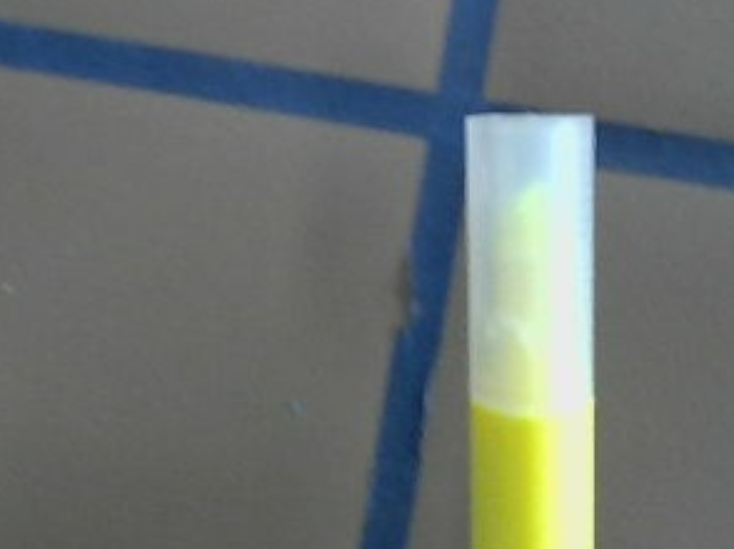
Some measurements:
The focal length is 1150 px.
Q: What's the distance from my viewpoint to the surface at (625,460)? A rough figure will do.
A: Roughly 24 cm.
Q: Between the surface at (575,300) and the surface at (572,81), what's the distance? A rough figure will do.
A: 9 cm or so.
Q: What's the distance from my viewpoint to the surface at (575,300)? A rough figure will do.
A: Maybe 17 cm.
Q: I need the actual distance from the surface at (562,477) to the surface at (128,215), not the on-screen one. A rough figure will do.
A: About 14 cm.
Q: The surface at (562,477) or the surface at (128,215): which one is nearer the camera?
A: The surface at (562,477) is nearer.
